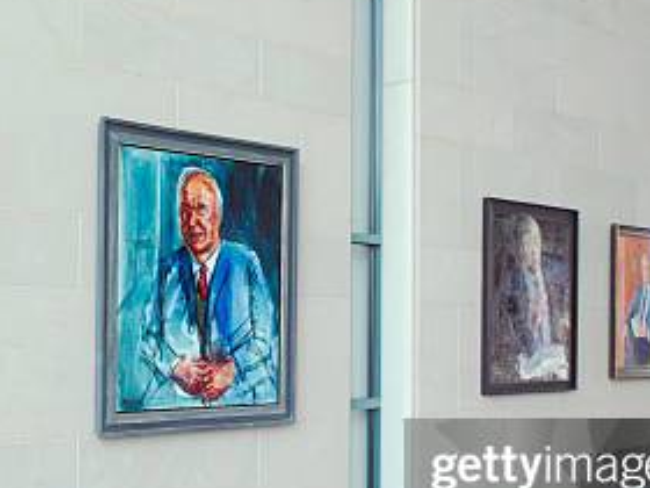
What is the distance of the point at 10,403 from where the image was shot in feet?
12.5

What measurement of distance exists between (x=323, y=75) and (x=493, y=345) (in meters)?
1.65

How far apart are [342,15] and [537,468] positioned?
257cm

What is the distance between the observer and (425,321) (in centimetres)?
540

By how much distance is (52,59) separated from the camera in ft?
13.0

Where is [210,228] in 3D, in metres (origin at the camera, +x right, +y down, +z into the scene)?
(-0.44, -0.06, 4.45)

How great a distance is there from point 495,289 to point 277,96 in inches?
65.5

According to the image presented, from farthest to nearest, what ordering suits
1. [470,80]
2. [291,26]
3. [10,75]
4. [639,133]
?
[639,133] > [470,80] > [291,26] > [10,75]

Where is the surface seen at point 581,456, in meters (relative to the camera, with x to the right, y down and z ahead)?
(1.39, 1.16, 6.36)

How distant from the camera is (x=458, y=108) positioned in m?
5.64

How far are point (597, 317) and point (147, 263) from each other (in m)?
3.17

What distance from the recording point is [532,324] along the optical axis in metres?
6.04

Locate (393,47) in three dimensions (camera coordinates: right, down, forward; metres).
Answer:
(0.31, -0.89, 5.45)

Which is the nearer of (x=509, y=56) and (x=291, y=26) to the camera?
(x=291, y=26)

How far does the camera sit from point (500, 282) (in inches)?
230

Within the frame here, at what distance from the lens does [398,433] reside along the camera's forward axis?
5.32m

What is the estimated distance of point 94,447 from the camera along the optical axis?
405cm

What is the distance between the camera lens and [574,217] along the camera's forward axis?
20.7 feet

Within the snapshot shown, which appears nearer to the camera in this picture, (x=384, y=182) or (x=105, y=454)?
(x=105, y=454)

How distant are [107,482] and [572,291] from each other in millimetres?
3087

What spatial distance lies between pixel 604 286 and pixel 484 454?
4.54 ft

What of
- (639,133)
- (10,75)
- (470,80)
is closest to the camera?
(10,75)

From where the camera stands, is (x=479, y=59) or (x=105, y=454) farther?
(x=479, y=59)
